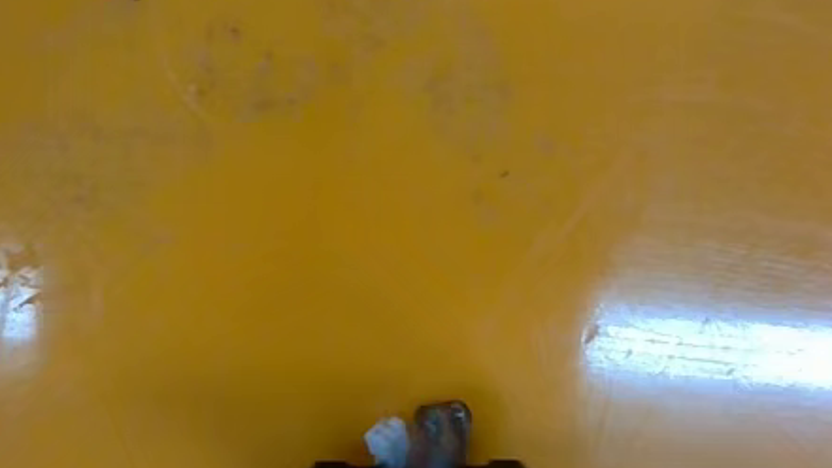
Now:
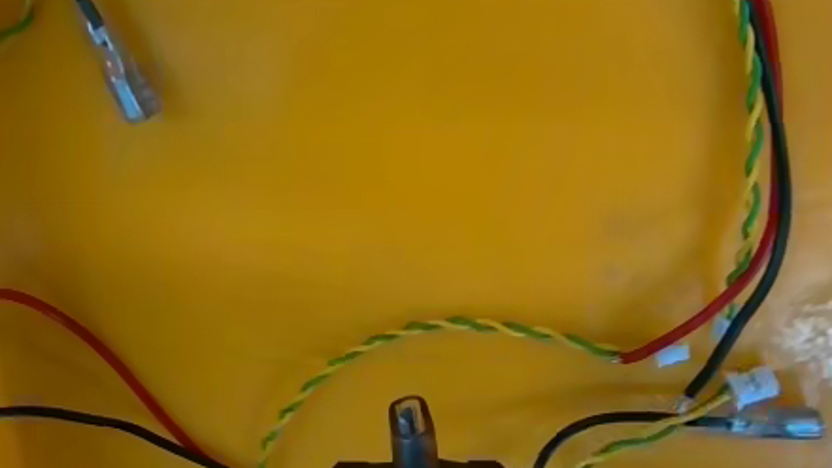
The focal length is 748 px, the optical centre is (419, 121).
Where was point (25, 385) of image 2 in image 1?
out of view
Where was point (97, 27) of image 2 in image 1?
out of view
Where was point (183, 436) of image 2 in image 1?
out of view
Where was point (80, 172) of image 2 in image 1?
out of view
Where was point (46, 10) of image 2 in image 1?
out of view
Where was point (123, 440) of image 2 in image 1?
out of view
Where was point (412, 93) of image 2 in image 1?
out of view
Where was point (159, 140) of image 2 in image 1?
out of view
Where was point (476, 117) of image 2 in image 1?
out of view
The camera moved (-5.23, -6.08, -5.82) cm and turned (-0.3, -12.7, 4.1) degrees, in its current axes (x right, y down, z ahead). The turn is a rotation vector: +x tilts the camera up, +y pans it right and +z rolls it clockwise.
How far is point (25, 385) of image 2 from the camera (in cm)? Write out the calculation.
Same point in image 1: out of view, so can't triangulate
Depth by eye ≈ 15.7 cm
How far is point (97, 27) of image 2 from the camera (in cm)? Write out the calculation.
Same point in image 1: out of view, so can't triangulate
Depth by eye ≈ 11.7 cm
